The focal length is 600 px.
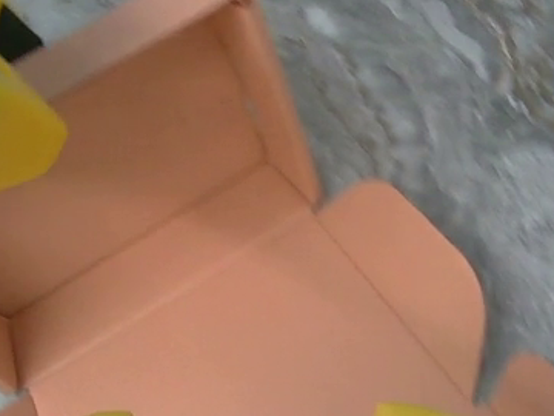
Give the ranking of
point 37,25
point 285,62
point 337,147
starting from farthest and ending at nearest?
1. point 37,25
2. point 285,62
3. point 337,147

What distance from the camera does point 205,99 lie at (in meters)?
0.24

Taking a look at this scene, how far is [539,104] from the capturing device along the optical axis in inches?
10.66

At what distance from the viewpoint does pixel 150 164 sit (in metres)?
0.25

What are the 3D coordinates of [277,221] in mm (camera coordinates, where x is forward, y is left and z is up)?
(265, 0, -6)

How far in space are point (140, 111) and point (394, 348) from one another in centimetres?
13.0

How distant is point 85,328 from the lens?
253mm

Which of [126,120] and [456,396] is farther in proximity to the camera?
[126,120]

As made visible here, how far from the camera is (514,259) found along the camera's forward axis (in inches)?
9.06

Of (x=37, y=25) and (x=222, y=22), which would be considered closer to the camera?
(x=222, y=22)

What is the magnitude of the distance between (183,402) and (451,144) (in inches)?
6.19

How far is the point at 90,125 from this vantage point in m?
0.22

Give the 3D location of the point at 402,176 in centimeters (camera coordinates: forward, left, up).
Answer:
(26.4, -5.4, 1.4)

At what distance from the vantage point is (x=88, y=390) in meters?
0.24

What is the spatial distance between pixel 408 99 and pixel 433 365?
0.13 m

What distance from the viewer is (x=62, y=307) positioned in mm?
261

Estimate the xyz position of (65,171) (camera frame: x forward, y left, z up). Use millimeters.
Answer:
(228, 82, 14)

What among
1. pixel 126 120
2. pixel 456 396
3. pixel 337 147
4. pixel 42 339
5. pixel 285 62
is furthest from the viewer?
pixel 285 62

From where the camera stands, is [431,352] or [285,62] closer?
[431,352]

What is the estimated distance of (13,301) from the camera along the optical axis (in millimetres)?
257

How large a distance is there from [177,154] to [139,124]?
2.6 centimetres

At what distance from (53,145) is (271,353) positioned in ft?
0.39

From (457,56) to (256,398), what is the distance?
0.19 metres
